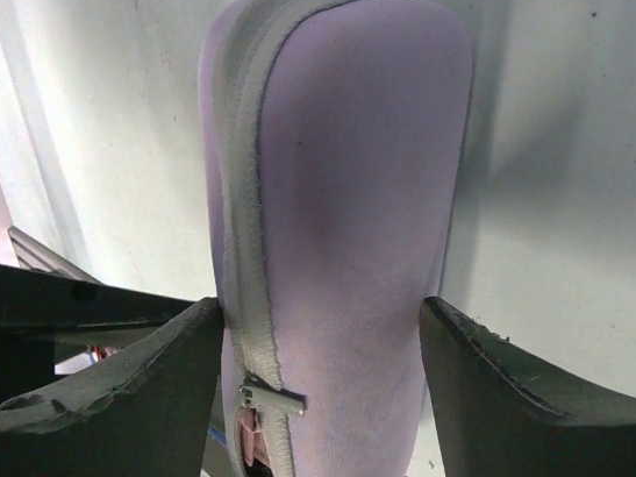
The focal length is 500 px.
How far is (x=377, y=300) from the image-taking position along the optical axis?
0.402 ft

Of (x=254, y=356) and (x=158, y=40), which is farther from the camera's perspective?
(x=158, y=40)

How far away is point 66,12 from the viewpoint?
331 mm

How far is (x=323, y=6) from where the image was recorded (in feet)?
0.33

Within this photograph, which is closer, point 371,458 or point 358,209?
point 358,209

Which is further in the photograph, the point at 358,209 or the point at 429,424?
the point at 429,424

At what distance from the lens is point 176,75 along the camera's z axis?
0.25 m

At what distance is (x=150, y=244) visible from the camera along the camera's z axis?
0.36 metres

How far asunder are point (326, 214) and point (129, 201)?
0.947ft

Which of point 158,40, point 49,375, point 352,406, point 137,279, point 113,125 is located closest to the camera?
point 352,406

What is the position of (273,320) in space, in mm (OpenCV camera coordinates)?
(-11, 20, 119)

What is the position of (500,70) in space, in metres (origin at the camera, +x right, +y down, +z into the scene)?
(0.048, -0.044, 0.131)

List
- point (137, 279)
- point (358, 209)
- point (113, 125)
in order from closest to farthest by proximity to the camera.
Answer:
point (358, 209) → point (113, 125) → point (137, 279)

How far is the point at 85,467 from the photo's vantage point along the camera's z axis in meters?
0.06

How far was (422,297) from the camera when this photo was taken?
13.7 centimetres

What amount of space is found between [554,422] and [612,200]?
0.256ft

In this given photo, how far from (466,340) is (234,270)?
0.06m

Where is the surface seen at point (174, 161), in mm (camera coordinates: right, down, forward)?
(-82, -44, 287)

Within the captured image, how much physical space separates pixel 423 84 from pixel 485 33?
38mm

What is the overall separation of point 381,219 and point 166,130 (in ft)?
0.67

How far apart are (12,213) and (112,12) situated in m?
0.57

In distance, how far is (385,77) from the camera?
0.10 meters

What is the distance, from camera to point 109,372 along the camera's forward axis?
0.09 meters
